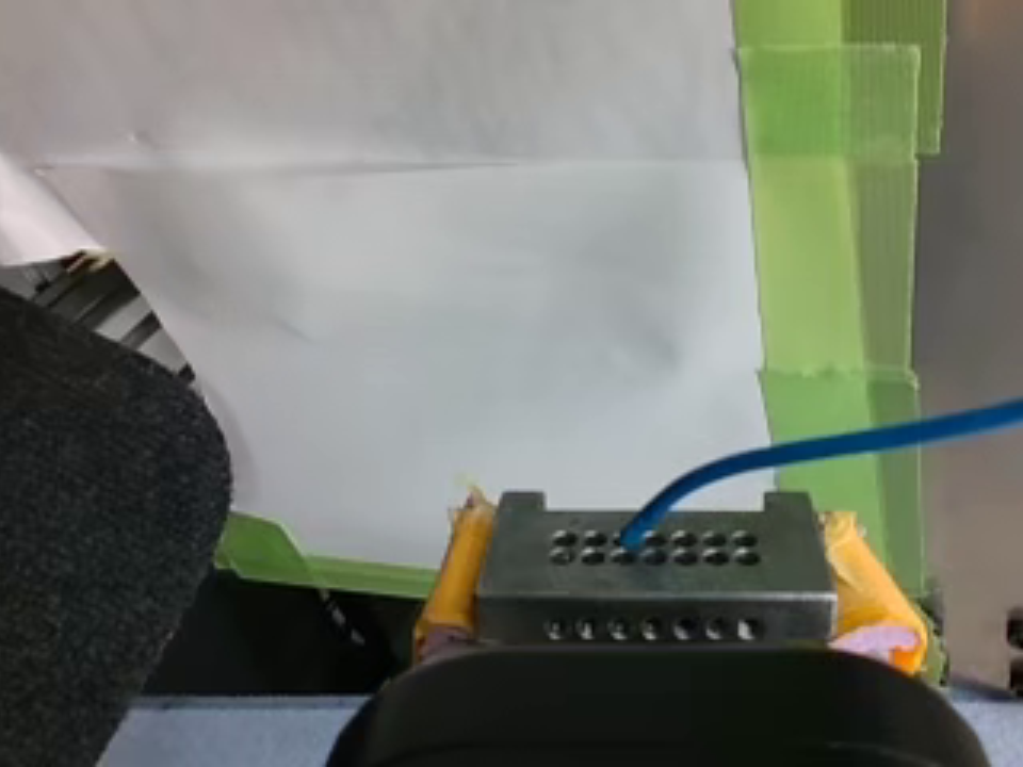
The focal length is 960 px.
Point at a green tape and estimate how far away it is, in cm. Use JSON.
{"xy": [829, 97], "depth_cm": 21.5}
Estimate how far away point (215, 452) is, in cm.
39.4
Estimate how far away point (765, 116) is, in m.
0.223
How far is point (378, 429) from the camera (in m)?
0.371
